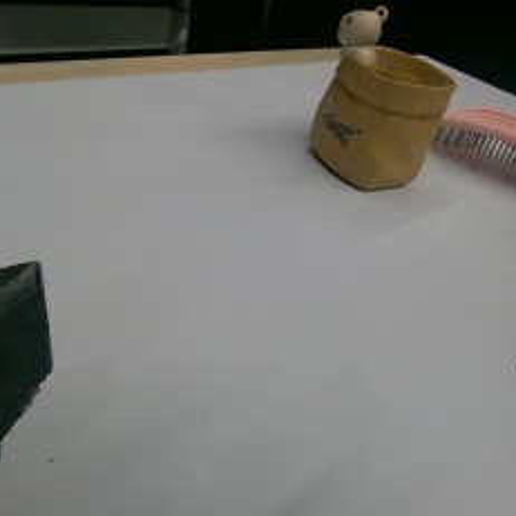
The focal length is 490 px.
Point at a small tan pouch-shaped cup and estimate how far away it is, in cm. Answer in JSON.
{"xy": [385, 103], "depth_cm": 29.9}
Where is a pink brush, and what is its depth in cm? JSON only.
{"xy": [479, 132], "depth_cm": 41.0}
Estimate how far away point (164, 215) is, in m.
0.27
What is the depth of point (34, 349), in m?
0.08
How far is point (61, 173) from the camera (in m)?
0.29
